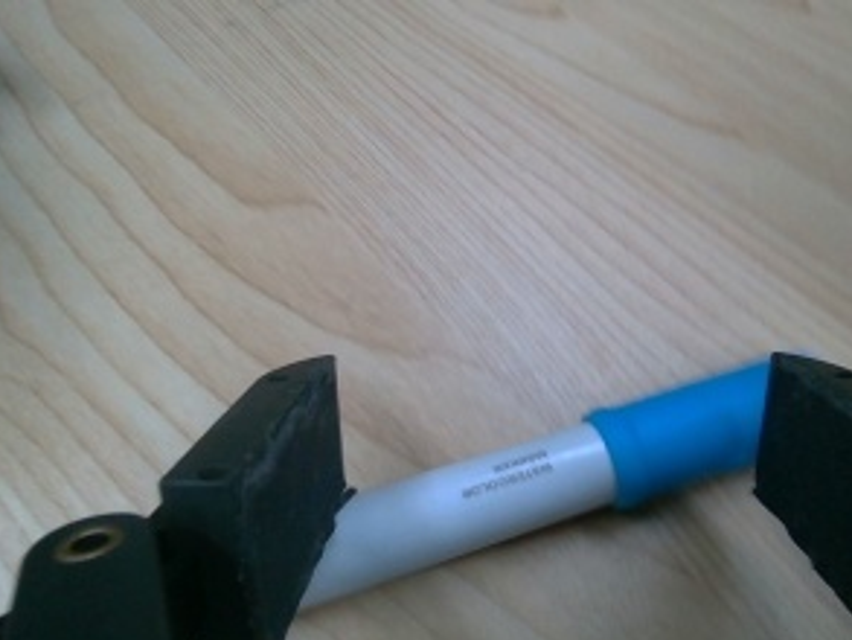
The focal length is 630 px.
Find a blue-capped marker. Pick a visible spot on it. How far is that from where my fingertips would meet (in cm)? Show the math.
Where the fingertips would meet: pixel (546, 386), depth ≈ 11.2 cm
Blue-capped marker: pixel (670, 440), depth ≈ 10.9 cm
Ahead = object depth − fingertip depth = 10.9 − 11.2 = -0.3 cm
Right of the fingertips ≈ 2.1 cm
Down from the fingertips ≈ 0.9 cm
Distance = √(ahead² + right² + down²) = √((-0.3)² + 2.1² + 0.9²) = 2.3 cm
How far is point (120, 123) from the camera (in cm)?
15.5
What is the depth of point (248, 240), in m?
0.139
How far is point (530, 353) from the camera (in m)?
0.129
